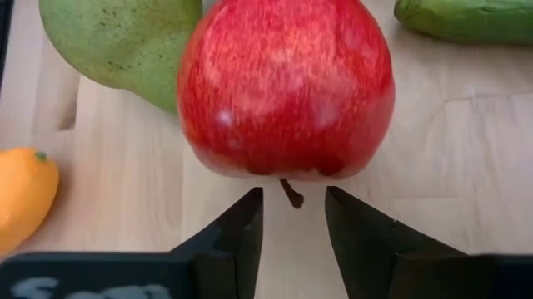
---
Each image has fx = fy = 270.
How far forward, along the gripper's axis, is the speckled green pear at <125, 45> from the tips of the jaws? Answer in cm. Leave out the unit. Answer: 3.5
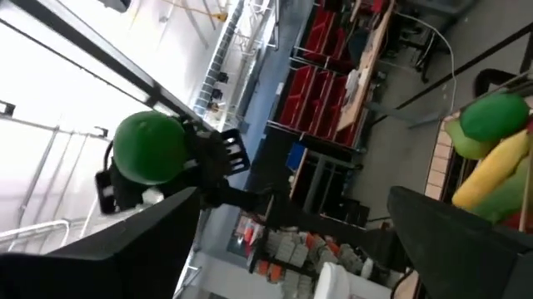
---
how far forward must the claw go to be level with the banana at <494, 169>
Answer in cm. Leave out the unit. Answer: 23.5
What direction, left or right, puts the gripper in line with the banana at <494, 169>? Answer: right
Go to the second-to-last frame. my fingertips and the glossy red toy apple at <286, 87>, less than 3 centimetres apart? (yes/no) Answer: no
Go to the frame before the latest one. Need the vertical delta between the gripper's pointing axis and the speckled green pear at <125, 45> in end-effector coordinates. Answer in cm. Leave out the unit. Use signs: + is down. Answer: -5.8
